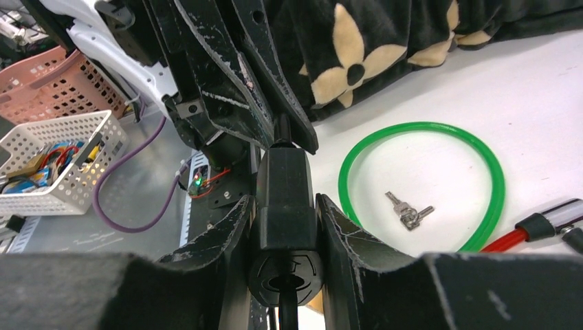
In this image, the depth of the surface at [21, 153] is roughly 68 cm.
Comparing how far the surface at [307, 25] and the surface at [278, 193] are from the camera, the nearer is the surface at [278, 193].
Measured from the camera, the surface at [192, 135] is 40 cm away.
